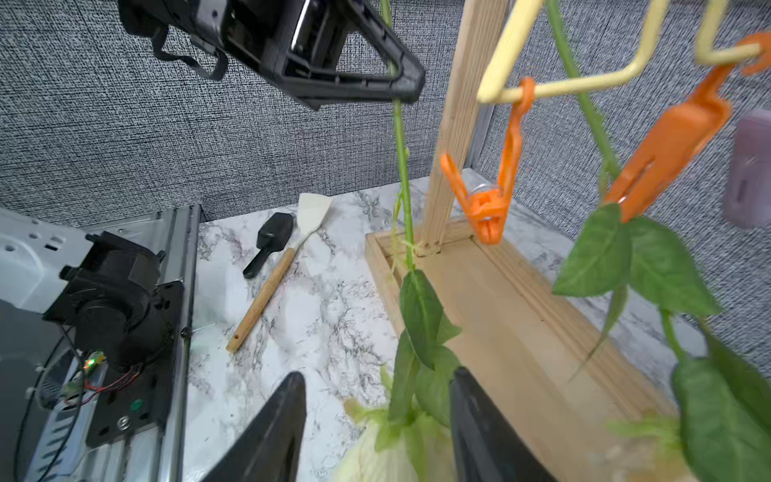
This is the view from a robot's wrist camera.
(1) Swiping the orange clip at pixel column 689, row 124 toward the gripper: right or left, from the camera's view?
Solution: left
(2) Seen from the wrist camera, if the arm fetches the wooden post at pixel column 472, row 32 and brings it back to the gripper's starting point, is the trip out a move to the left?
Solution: no
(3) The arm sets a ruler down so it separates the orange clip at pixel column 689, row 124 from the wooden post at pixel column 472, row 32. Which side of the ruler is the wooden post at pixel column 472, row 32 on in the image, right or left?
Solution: left
